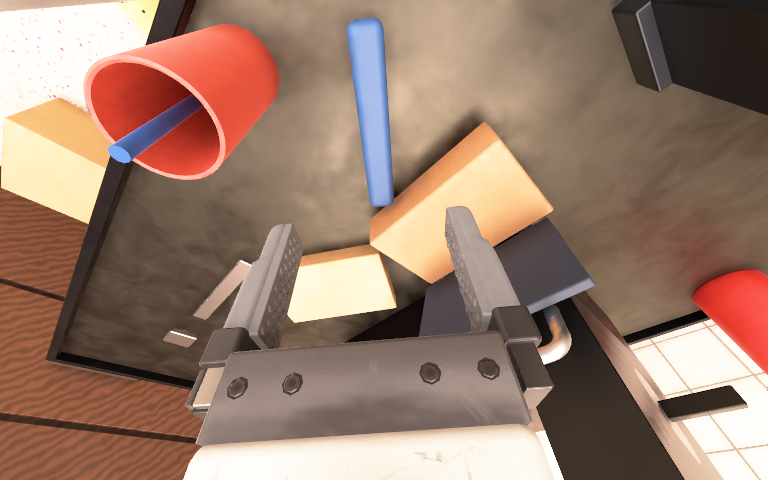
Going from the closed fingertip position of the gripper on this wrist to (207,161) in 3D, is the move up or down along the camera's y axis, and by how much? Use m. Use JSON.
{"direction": "up", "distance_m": 0.048}

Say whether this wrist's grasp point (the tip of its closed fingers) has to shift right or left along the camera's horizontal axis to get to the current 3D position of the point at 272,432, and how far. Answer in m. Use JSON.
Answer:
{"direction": "left", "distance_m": 0.017}

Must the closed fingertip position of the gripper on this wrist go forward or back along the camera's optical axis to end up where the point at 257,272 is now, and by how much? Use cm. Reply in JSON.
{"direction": "back", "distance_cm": 2.6}

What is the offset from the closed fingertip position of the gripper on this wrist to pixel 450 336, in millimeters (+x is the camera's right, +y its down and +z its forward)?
(22, 29, -62)

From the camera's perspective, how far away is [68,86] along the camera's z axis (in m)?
1.003

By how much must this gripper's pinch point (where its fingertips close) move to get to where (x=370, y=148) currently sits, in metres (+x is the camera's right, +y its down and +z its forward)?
(-0.008, -0.088, 0.150)

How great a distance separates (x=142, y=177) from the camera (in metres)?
0.319

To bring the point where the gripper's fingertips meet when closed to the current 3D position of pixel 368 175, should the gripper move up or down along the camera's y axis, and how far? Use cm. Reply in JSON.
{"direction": "up", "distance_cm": 6.6}

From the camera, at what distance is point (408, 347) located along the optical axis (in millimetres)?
67

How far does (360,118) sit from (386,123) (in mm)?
25

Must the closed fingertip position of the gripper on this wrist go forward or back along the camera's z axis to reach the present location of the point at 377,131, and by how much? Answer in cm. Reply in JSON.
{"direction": "forward", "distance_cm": 13.9}

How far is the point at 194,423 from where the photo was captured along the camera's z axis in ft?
3.852

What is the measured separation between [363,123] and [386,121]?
0.022m

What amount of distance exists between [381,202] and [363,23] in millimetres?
168

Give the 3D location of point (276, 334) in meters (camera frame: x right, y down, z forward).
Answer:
(-0.038, 0.034, 0.098)

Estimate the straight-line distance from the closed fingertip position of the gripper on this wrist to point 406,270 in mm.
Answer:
324

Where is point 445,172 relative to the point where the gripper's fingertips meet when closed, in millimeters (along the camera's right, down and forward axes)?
(71, -65, 159)

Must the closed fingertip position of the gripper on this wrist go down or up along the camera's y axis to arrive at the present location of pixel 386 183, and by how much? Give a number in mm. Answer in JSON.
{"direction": "up", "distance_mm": 58}

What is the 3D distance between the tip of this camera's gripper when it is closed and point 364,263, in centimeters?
26.9

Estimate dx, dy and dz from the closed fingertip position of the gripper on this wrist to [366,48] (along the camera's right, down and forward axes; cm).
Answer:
(-0.8, -14.9, 9.3)
